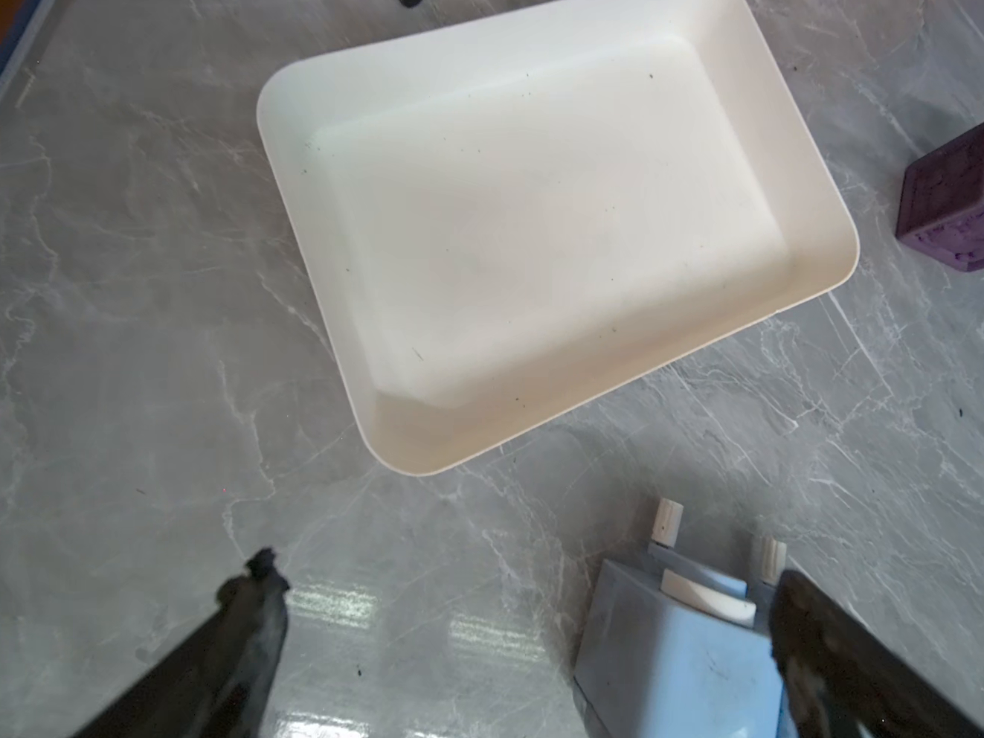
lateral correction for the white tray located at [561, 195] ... right
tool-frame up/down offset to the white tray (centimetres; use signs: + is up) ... 1.8
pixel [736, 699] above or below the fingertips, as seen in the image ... below
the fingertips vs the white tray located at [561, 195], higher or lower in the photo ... lower
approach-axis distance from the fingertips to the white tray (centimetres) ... 21.9
